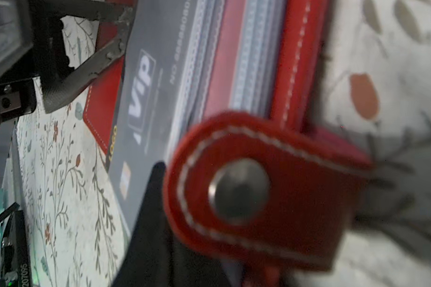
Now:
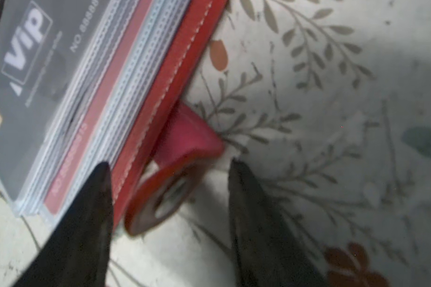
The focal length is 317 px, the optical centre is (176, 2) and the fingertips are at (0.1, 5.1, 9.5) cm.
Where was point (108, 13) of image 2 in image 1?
[194, 33]
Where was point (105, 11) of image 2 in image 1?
[191, 32]
